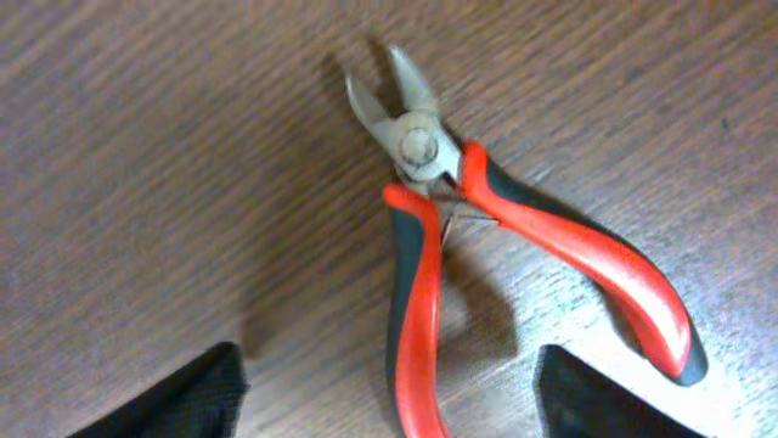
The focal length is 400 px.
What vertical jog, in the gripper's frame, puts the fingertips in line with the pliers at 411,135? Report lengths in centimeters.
The pliers at 411,135 are 5.2 centimeters up.
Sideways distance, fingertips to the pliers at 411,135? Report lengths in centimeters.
Roughly 0.6 centimeters to the right.
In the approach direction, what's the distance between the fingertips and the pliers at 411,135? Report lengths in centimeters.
Close to 1.3 centimeters.
